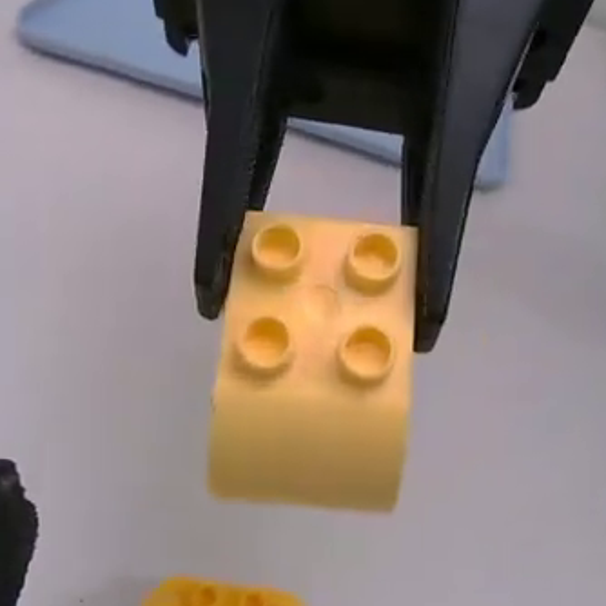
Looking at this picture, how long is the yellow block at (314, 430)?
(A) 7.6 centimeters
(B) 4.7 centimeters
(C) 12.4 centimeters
(B) 4.7 centimeters
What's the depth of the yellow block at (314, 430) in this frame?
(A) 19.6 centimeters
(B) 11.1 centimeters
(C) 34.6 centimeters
(B) 11.1 centimeters
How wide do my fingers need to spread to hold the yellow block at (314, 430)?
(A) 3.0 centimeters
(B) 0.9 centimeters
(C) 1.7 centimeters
(A) 3.0 centimeters
